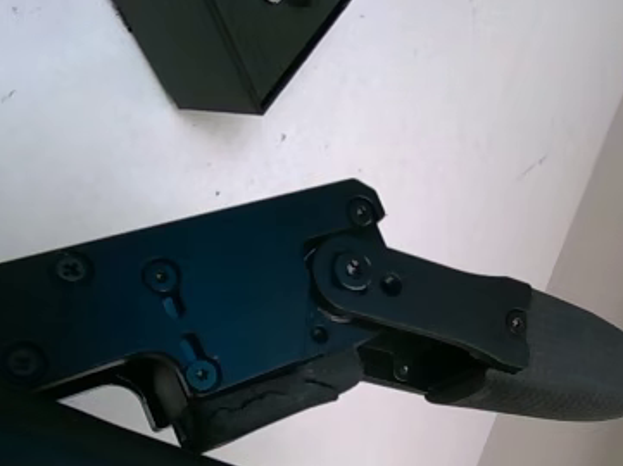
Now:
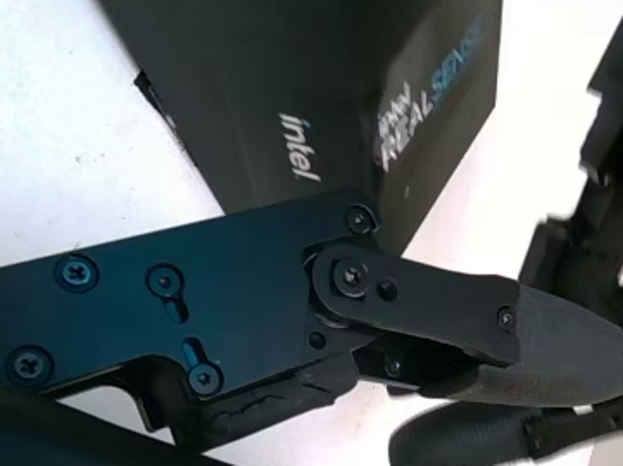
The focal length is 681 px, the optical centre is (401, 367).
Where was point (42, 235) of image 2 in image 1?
out of view
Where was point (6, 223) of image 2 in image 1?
out of view
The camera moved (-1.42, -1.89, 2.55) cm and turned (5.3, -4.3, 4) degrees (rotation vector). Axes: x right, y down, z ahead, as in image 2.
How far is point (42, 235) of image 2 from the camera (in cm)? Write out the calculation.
Match in image 1: out of view, so can't triangulate
Depth by eye ≈ 16.1 cm
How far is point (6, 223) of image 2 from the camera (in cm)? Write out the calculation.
Match in image 1: out of view, so can't triangulate
Depth by eye ≈ 15.3 cm
